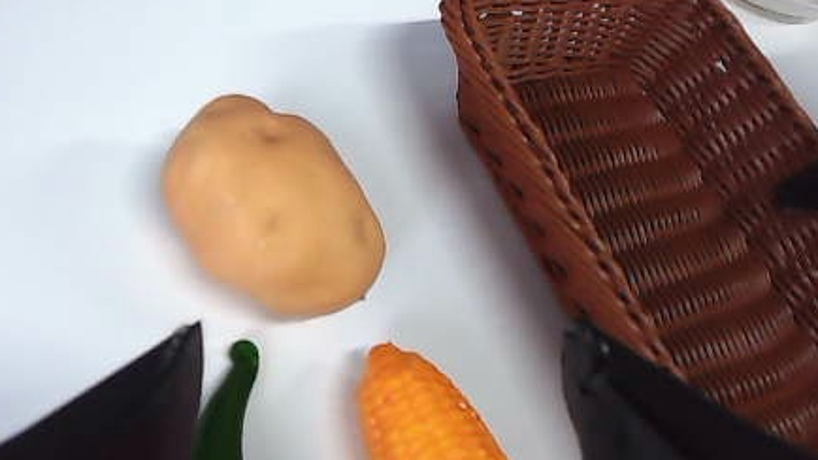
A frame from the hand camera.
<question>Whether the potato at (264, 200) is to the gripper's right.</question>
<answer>No.</answer>
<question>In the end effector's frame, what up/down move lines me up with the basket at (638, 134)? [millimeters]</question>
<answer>down: 66</answer>
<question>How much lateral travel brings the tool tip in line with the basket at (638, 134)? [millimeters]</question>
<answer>right: 134</answer>
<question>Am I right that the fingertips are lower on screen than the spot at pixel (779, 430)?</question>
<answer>No.</answer>
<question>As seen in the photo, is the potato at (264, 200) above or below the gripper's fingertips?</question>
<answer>Above.</answer>
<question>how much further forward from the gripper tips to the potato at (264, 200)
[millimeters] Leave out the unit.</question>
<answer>162</answer>
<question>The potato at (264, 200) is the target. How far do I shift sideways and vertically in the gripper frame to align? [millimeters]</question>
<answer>left: 42 and down: 40</answer>
